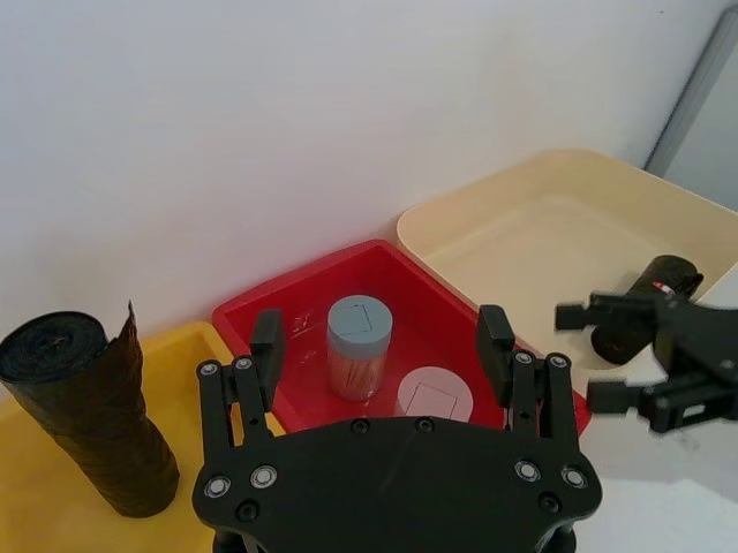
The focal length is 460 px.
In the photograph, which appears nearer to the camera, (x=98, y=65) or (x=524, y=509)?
(x=524, y=509)

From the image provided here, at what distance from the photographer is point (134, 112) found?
0.854ft

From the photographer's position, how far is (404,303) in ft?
1.395

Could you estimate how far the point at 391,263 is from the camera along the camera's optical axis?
16.59 inches

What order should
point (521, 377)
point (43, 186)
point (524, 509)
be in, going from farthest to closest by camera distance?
1. point (43, 186)
2. point (521, 377)
3. point (524, 509)

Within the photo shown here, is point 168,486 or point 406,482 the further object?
point 168,486

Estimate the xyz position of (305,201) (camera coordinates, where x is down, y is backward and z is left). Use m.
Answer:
(-0.057, -0.376, 0.055)

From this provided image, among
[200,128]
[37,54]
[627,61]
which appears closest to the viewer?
[37,54]

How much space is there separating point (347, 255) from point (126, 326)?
0.220m

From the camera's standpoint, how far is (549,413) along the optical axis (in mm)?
137

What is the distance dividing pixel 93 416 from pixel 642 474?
381mm

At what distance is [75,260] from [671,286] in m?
0.505

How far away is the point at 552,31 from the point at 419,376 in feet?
1.225

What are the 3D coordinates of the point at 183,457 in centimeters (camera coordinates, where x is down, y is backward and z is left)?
(14.0, -33.5, 13.9)

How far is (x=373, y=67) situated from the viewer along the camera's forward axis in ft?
1.130

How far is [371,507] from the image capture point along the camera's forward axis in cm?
10.0

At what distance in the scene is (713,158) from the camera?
2.457 feet

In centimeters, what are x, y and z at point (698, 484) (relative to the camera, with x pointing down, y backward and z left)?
(16.7, -34.9, -25.4)

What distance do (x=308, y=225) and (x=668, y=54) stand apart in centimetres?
59.4

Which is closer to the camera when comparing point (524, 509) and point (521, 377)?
point (524, 509)

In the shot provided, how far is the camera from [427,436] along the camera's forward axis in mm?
115

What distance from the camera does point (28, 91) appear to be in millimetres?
225

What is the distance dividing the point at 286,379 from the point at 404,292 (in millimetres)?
130
